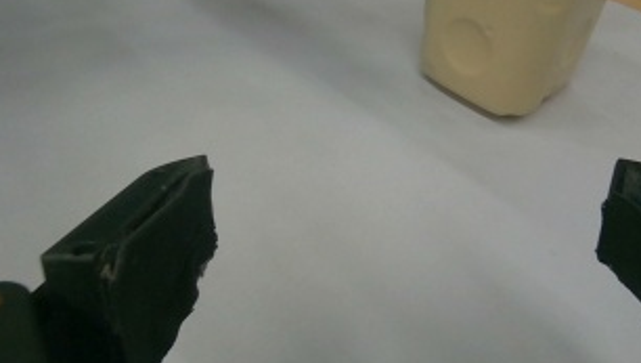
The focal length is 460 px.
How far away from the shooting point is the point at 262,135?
265 mm

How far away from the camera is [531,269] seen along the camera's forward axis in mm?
200

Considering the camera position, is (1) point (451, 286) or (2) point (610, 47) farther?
(2) point (610, 47)

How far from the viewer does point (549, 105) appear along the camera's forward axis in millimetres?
270

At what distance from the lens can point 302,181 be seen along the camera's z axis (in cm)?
24.1

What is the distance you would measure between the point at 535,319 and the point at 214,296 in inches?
5.34

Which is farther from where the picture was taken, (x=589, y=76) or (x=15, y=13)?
(x=15, y=13)

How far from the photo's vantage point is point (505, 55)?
226 millimetres

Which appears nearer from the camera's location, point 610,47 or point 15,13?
point 610,47

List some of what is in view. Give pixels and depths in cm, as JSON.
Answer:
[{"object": "cup", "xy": [524, 3], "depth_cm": 20.2}]

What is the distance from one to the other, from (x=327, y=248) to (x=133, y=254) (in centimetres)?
15.1

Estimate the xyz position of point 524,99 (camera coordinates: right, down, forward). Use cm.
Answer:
(11.5, -4.6, 24.5)

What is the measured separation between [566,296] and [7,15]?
42.2 centimetres

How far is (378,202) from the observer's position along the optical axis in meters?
0.23

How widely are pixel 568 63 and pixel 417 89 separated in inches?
3.53

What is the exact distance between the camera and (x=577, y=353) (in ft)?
0.58

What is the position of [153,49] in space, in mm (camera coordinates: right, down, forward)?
(-116, -93, 325)

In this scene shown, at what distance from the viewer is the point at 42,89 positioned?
30.0cm
